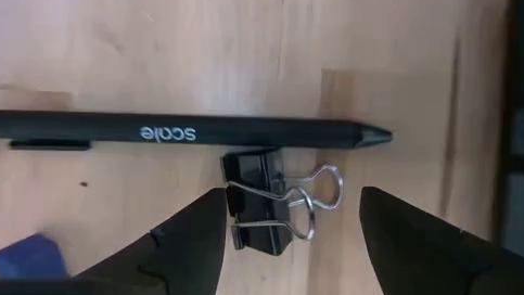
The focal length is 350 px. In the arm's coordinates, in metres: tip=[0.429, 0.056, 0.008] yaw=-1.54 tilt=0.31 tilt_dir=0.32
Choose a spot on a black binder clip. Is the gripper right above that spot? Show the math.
Black binder clip: pixel (267, 216)
Spot straight below the gripper: (302, 198)
Error right in the image ≈ -0.011 m
Error up in the image ≈ -0.005 m
Image right, in the arm's axes = (cos(yaw), sin(yaw)) = (cos(-1.54), sin(-1.54)) = (0.031, -1.000)
Image up, in the arm's axes = (-sin(yaw), cos(yaw)) = (1.000, 0.031)
Move = error right × image right + error up × image up = -0.011 × (0.031, -1.000) + (-0.005) × (1.000, 0.031) = (-0.005, 0.011) m
New position = tip + move = (0.429, 0.056) + (-0.005, 0.011) = (0.424, 0.067) m
Length of the move = √((-0.005)² + 0.011²) = 0.012 m
Lined up (within 0.02 m)? 0.012 < 0.02, so yes
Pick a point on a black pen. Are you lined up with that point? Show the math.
Black pen: pixel (183, 131)
Spot straight below the gripper: (302, 198)
Error right in the image ≈ -0.038 m
Error up in the image ≈ 0.023 m
Image right, in the arm's axes = (cos(yaw), sin(yaw)) = (cos(-1.54), sin(-1.54)) = (0.031, -1.000)
Image up, in the arm's axes = (-sin(yaw), cos(yaw)) = (1.000, 0.031)
Move = error right × image right + error up × image up = -0.038 × (0.031, -1.000) + 0.023 × (1.000, 0.031) = (0.022, 0.039) m
New position = tip + move = (0.429, 0.056) + (0.022, 0.039) = (0.451, 0.095) m
Length of the move = √(0.022² + 0.039²) = 0.045 m
Lined up (within 0.02 m)? 0.045 ≥ 0.02, so no
